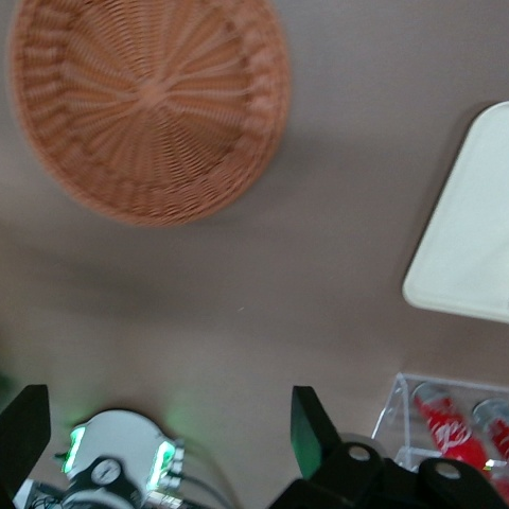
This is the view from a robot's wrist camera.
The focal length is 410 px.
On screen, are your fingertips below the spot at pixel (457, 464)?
no
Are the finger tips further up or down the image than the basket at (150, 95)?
down
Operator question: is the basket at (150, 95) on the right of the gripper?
no
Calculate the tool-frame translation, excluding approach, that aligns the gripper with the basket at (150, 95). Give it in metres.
left by 0.048 and up by 0.186
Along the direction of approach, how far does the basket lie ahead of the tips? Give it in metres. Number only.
0.340
